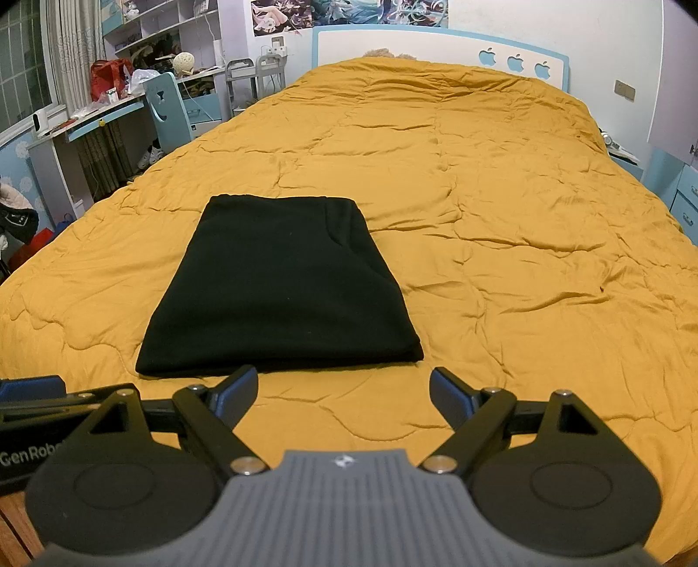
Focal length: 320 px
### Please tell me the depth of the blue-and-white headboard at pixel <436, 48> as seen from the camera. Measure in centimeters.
148.7 cm

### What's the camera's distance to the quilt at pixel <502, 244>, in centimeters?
47.6 cm

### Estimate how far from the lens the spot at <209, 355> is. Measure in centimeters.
27.0 cm

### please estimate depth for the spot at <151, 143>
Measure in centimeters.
213.8 cm

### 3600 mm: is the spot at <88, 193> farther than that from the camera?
no

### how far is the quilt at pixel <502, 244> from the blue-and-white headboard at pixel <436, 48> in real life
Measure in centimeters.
173.0 cm

